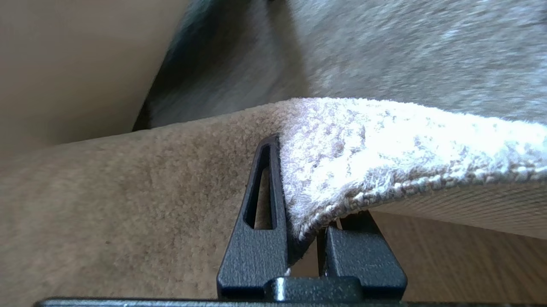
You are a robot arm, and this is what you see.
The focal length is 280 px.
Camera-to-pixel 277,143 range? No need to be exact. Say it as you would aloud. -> Twelve centimetres.
